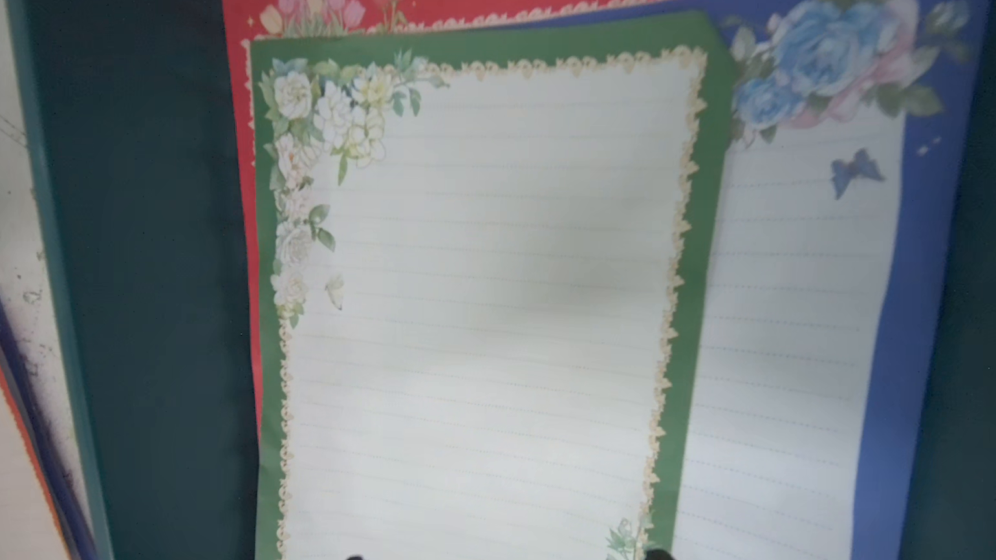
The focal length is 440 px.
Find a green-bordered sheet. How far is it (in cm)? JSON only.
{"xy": [487, 176], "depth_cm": 15.2}
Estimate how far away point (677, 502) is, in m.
0.151
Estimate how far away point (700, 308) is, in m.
0.138
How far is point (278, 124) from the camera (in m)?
0.166
